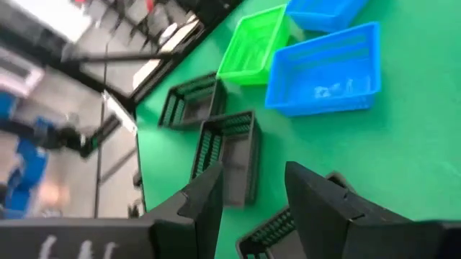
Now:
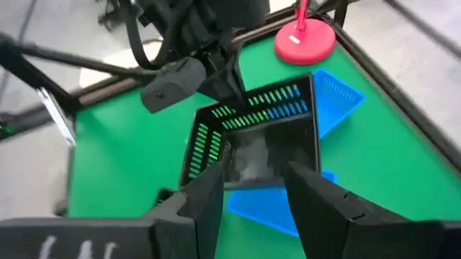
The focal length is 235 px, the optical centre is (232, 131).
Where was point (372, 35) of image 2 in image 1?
out of view
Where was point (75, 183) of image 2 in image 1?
[144, 157]
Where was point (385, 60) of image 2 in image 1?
out of view
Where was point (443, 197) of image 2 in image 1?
out of view
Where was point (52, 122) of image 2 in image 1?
[120, 123]
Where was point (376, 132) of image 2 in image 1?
out of view
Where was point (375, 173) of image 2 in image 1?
[440, 15]
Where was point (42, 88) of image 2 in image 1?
[105, 91]
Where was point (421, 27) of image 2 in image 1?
out of view
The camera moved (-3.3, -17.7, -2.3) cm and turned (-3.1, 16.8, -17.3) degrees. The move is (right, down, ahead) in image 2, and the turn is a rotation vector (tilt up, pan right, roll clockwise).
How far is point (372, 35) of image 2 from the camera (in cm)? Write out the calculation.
Same point in image 1: out of view, so can't triangulate
Depth ≈ 167.4 cm
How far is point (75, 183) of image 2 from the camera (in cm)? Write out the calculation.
Same point in image 1: (144, 157)
Lens distortion: small
With the camera's turn undone = (144, 157) rotated by (3.1, -16.8, 17.3) degrees = (51, 104)
Shift in y = 104 - 183 = -79 px
Pixels from centre = 104 - 131 = -27 px
Depth = (focal length · move down - pixels from centre · move ahead) / shift = (235 · (-17.7) - (-27) · (-2.3)) / (-79) = (-4159.5 - 62.1) / (-79) = -4221.6 / (-79) = 53.4 cm
